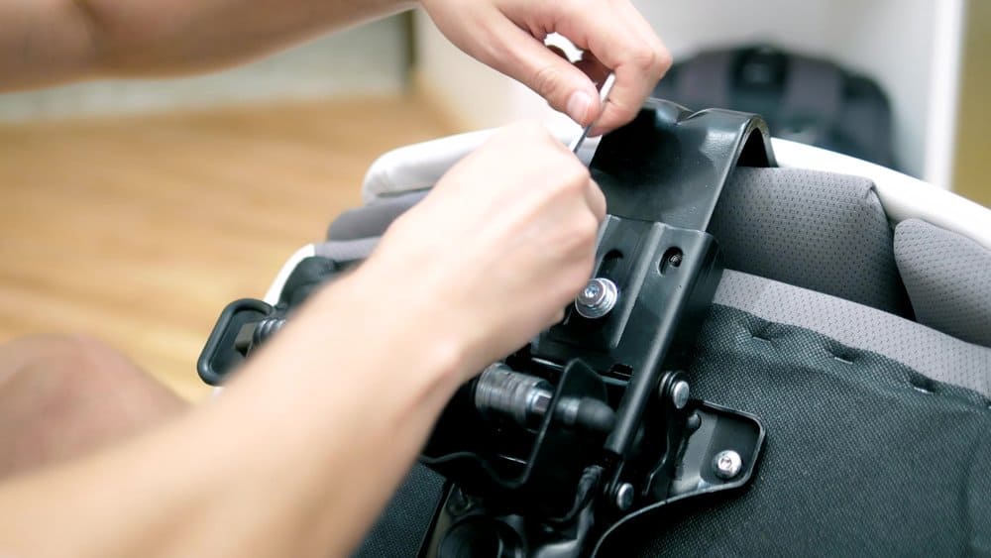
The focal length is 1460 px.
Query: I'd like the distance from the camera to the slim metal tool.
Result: The camera is 0.84 meters from the slim metal tool.
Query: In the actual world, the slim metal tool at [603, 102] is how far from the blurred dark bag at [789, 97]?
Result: Looks like 0.80 meters.
